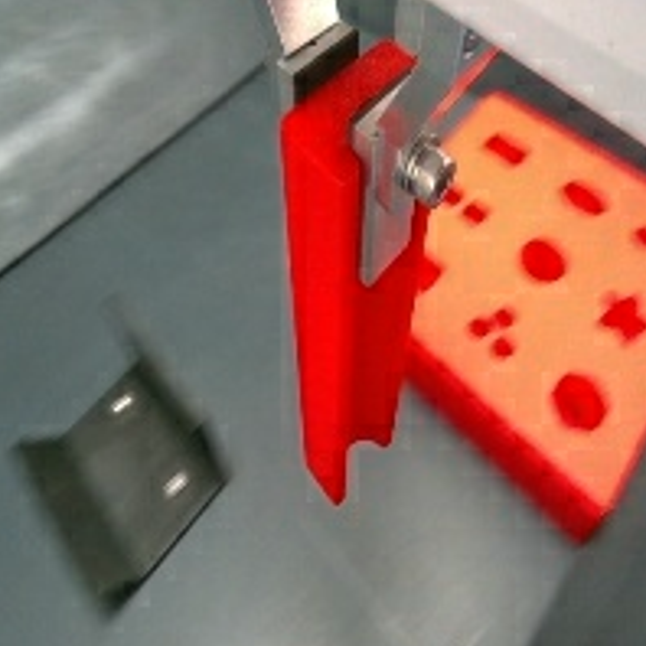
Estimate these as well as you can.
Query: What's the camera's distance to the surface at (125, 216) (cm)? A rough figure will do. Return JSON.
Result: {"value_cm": 53}
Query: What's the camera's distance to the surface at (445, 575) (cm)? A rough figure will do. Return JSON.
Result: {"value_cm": 35}
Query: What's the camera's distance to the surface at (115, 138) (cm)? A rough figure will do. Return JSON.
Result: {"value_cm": 54}
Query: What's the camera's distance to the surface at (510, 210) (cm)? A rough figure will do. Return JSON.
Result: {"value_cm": 43}
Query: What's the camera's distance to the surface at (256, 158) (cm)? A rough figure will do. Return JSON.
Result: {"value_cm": 55}
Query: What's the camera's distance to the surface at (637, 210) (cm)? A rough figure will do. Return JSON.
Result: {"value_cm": 42}
